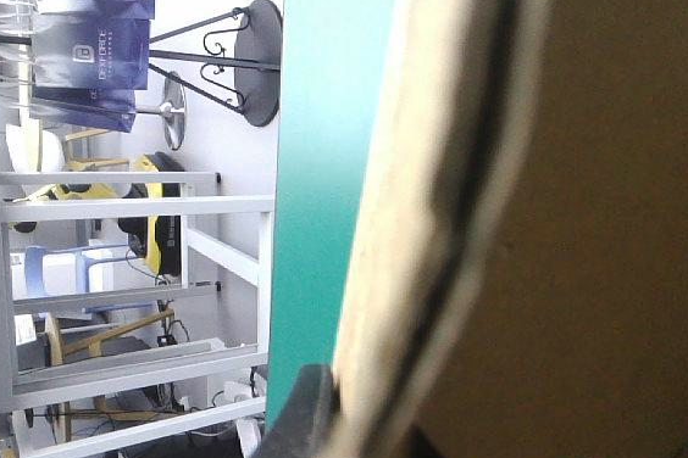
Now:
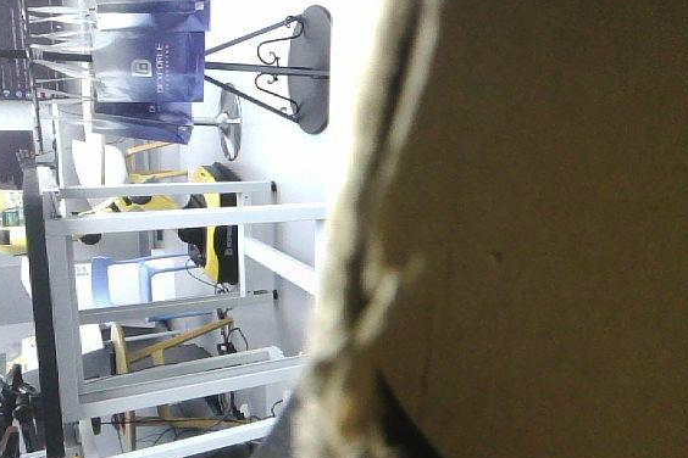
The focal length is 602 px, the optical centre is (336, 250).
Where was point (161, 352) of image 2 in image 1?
[98, 344]
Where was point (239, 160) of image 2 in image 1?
[183, 150]
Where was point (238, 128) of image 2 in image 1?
[182, 118]
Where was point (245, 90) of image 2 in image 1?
[190, 80]
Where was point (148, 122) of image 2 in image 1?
[88, 108]
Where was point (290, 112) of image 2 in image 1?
[236, 104]
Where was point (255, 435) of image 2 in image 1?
[194, 426]
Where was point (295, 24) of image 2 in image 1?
[242, 17]
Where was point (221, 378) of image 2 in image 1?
[161, 368]
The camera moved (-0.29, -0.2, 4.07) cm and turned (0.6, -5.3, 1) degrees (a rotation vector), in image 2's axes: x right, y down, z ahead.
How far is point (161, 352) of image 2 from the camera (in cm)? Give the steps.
In image 1: (98, 344)
Lens distortion: small
With the camera's turn undone = (98, 344) rotated by (-0.6, 5.3, -1) degrees = (162, 351)
Disparity in x = 162 - 161 = 1 px, too small to triangulate
Depth ≈ 336.9 cm
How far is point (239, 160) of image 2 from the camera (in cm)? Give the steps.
In image 1: (183, 150)
Lens distortion: small
With the camera's turn undone = (183, 150) rotated by (-0.6, 5.3, -1) degrees = (240, 160)
Disparity in x = 240 - 239 = 1 px, too small to triangulate
Depth ≈ 312.6 cm
